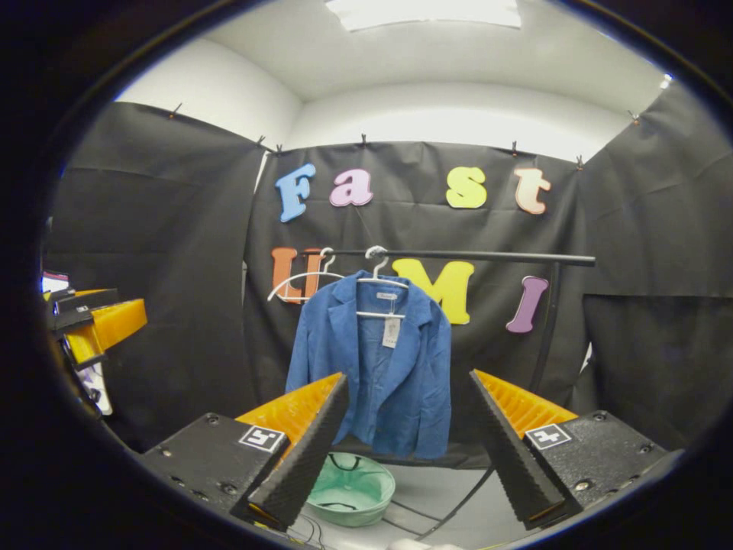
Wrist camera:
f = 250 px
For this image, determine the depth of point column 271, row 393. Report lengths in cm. About 113.4 centimetres from the camera.
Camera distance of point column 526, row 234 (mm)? 933 millimetres from the camera.
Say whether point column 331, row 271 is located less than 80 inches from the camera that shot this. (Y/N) Y
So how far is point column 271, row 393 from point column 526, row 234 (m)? 1.583 metres
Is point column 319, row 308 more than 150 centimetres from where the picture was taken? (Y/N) N
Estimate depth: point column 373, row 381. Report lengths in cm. Point column 373, row 381 sits about 61.9 centimetres away.
